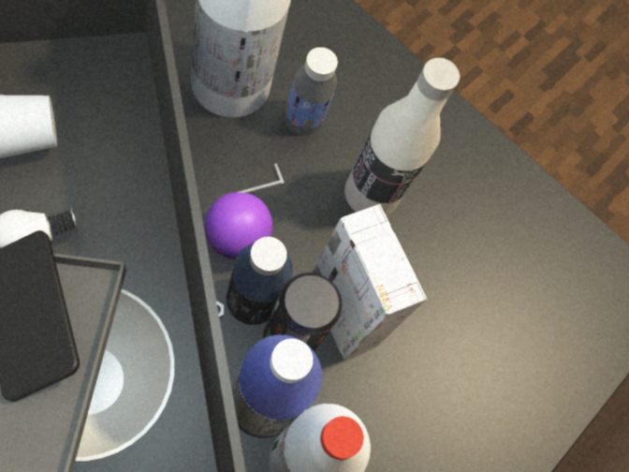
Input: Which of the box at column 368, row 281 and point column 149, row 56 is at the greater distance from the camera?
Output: Point column 149, row 56
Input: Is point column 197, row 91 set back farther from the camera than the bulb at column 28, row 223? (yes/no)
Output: Yes
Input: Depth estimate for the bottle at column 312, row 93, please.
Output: 791mm
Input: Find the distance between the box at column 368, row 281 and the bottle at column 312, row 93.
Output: 235mm
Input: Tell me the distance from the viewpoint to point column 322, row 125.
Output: 874mm
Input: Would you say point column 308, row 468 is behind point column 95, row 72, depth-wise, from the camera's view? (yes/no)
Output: No
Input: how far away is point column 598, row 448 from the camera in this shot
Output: 886mm
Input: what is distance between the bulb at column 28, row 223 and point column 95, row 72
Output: 206mm
